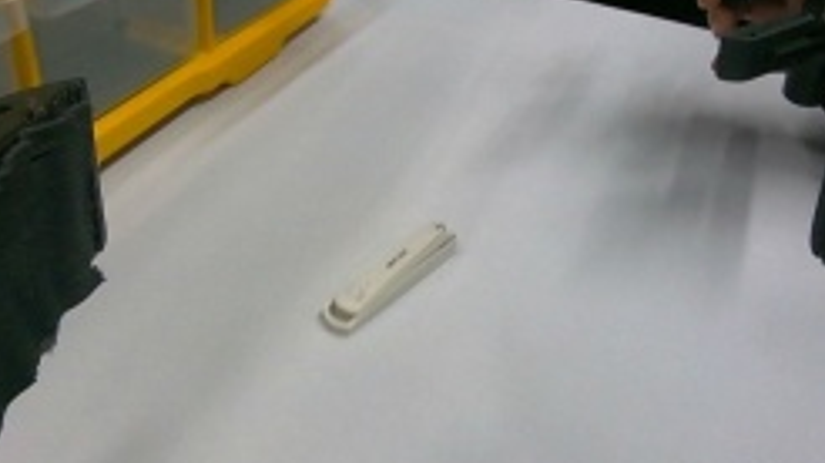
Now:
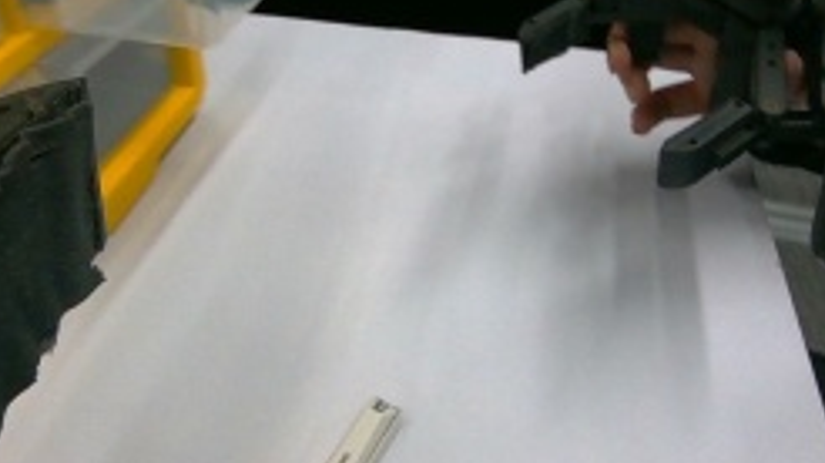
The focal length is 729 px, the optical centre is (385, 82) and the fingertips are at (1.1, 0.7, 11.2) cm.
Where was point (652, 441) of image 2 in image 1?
[674, 307]
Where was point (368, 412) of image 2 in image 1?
[429, 227]
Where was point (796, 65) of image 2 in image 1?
out of view
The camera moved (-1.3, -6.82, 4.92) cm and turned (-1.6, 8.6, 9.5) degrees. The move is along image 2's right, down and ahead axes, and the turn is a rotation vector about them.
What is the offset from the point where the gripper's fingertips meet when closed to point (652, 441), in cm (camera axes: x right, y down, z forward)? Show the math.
Match in image 1: (674, 307)
Lens distortion: small
Corrected for the turn = (674, 307) rotated by (1.6, -8.6, -9.5) degrees = (582, 236)
Parallax in y = 236 - 441 = -205 px
Pixels from centre = 236 - 82 = 154 px
Depth = (focal length · move down - pixels from centre · move ahead) / parallax = (729 · (-6.82) - 154 · 4.92) / (-205) = (-4971.78 - 757.68) / (-205) = -5729.46 / (-205) = 27.9 cm
Right of the camera = (x - centre x) · depth / focal length = (652 - 385) · 27.9 / 729 = 10.2 cm
Down from the camera = (y - centre y) · depth / focal length = (441 - 82) · 27.9 / 729 = 13.7 cm
From the fingertips = (right, down, depth) - fingertips = (10.2, 13.7, 27.9) - (1.1, 0.7, 11.2) = (9.1, 13.0, 16.7) cm
Between the fingers? no
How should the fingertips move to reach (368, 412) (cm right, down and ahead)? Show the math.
Match in image 1: (429, 227)
Lens distortion: small
Corrected for the turn = (429, 227) rotated by (1.6, -8.6, -9.5) degrees = (341, 206)
Parallax in y = 206 - 412 = -206 px
Pixels from centre = 206 - 82 = 124 px
Depth = (focal length · move down - pixels from centre · move ahead) / parallax = (729 · (-6.82) - 124 · 4.92) / (-206) = (-4971.78 - 610.08) / (-206) = -5581.86 / (-206) = 27.1 cm
Right of the camera = (x - centre x) · depth / focal length = (368 - 385) · 27.1 / 729 = -0.6 cm
Down from the camera = (y - centre y) · depth / focal length = (412 - 82) · 27.1 / 729 = 12.3 cm
From the fingertips = (right, down, depth) - fingertips = (-0.6, 12.3, 27.1) - (1.1, 0.7, 11.2) = (-1.7, 11.6, 15.9) cm
Between the fingers? no
